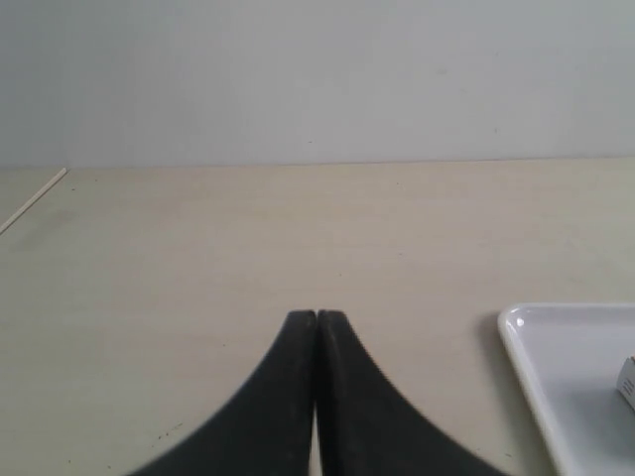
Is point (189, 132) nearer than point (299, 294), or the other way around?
point (299, 294)

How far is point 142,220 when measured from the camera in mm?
557

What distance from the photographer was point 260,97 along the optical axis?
0.625 meters

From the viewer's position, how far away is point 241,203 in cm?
58.3

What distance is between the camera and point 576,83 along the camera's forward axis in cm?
61.3

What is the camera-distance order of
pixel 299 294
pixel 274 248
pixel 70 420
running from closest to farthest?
pixel 70 420, pixel 299 294, pixel 274 248

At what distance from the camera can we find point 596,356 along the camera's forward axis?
1.166ft

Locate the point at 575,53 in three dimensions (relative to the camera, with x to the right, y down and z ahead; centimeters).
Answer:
(31.3, -19.6, 59.3)

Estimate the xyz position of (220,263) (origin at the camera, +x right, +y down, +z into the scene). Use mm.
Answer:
(-93, 46, 477)

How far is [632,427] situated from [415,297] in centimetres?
17.2

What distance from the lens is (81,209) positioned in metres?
0.586

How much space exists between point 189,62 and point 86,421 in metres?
0.425

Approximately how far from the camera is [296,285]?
0.444 m

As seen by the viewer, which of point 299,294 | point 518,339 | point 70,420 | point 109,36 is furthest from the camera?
point 109,36

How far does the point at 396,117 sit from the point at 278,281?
0.301 m

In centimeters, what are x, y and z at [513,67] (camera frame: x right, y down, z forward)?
(24.2, -18.1, 60.3)

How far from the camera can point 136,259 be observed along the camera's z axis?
1.606ft

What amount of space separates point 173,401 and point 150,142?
0.415 metres

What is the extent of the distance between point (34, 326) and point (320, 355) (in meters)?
0.397

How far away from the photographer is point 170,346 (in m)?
0.382

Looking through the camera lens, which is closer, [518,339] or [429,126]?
[518,339]

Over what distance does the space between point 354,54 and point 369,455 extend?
0.580 meters

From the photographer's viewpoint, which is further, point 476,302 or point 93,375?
point 476,302
